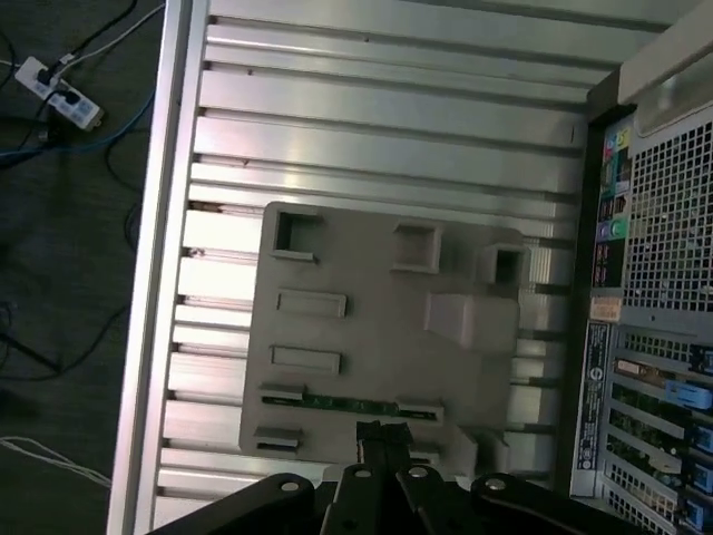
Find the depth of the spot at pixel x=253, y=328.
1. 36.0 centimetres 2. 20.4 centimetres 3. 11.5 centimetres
1.
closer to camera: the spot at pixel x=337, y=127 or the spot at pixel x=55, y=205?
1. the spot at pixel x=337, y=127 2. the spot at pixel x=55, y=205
1.
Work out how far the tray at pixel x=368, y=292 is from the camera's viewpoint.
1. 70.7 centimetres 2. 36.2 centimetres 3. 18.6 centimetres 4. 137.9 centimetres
2.
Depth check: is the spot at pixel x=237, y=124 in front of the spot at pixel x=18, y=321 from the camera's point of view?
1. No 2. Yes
2.
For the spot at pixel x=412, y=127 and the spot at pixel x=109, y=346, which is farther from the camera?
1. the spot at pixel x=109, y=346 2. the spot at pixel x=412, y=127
1.
